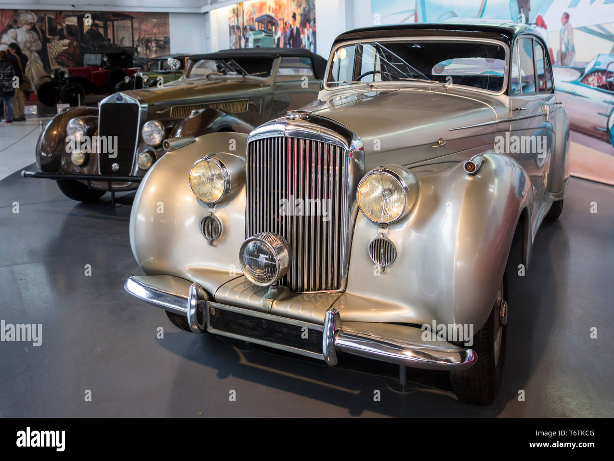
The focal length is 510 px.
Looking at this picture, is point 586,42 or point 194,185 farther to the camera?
point 586,42

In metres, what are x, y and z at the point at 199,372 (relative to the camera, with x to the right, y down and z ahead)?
(-0.54, 0.71, 2.57)

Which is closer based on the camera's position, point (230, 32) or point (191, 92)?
point (191, 92)

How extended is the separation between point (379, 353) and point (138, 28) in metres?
19.6

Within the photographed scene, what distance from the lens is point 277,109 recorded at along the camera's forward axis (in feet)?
21.6

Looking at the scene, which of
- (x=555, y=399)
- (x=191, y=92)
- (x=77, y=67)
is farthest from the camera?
(x=77, y=67)

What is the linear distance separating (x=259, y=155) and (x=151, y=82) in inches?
450

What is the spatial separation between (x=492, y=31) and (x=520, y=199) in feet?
5.04

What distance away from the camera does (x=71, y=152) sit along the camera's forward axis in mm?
5250

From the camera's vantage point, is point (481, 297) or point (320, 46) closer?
point (481, 297)

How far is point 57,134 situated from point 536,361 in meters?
4.93

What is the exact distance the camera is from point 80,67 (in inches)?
662

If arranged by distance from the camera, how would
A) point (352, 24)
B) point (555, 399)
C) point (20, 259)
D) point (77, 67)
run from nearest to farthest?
point (555, 399) → point (20, 259) → point (352, 24) → point (77, 67)

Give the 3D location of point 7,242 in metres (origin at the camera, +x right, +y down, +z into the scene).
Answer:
(-2.62, 0.10, 4.50)

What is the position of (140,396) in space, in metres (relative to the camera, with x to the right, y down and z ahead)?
(-0.77, 0.76, 2.37)

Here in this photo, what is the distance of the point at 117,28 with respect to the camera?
18431mm

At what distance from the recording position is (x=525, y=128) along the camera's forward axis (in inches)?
136

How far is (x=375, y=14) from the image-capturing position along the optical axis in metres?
9.85

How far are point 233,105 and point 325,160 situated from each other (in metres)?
4.17

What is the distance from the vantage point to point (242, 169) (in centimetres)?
255

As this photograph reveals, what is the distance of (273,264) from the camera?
218 centimetres

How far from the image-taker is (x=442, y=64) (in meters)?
3.51

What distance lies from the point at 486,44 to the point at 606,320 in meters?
1.83
